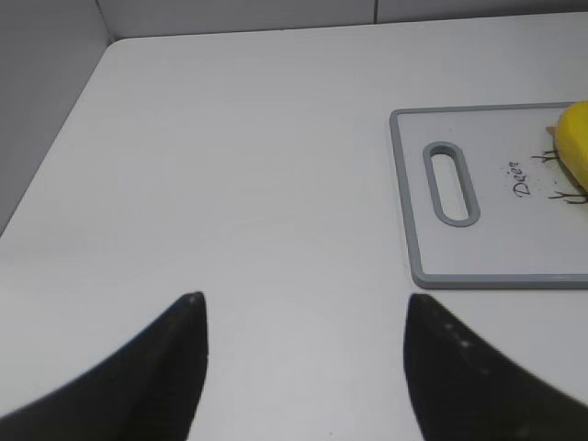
The handle never gets reached by a sideways scan starting at the image centre if the scan goes which way, left or right?

left

The cutting board near (x=519, y=233) should sit in the middle of the final image. Trimming is not allowed, only adding canvas: which side, right or left?

right

